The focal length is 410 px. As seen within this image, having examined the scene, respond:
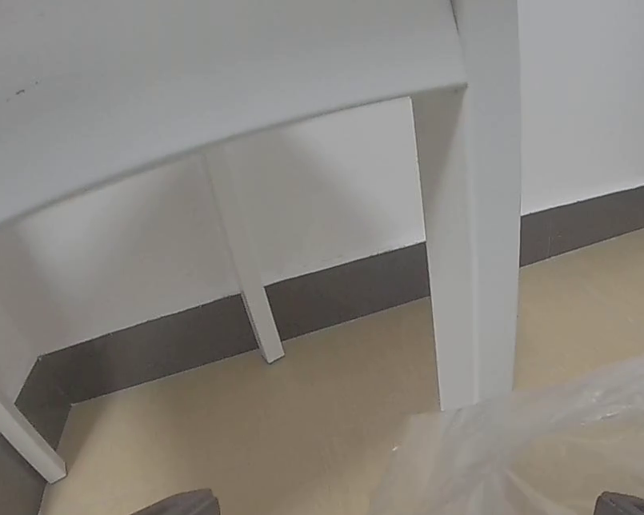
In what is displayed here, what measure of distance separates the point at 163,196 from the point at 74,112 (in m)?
0.45

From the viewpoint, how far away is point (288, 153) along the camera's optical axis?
49.7 centimetres

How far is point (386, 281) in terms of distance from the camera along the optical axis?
0.59m

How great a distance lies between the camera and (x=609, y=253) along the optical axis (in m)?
0.61

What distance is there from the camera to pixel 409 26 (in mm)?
91

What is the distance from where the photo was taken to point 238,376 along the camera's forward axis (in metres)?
0.55

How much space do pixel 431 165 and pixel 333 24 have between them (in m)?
0.06

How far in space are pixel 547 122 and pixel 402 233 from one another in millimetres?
274

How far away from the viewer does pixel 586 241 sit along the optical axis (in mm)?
636

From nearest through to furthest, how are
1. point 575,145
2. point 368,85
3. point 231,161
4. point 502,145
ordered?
point 368,85
point 502,145
point 231,161
point 575,145

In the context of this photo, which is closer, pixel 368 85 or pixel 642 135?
pixel 368 85

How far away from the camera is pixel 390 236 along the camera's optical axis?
56.9 cm

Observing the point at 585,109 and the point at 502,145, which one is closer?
the point at 502,145

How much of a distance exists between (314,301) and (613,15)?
62.3cm

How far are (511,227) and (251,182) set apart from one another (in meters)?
0.41

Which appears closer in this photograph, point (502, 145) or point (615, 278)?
point (502, 145)

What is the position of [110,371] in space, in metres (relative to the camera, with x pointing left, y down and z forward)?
(0.306, 0.155, 0.557)

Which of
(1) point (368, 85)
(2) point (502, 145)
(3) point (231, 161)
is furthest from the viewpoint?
(3) point (231, 161)

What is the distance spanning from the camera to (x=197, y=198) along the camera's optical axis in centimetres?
49.2

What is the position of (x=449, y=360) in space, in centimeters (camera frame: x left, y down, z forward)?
(-5.1, 4.2, 16.0)

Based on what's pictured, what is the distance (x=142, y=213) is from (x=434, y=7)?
46.4 centimetres

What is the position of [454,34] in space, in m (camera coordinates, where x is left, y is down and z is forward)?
(-0.032, -0.058, 0.096)

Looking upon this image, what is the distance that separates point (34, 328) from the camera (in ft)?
1.68
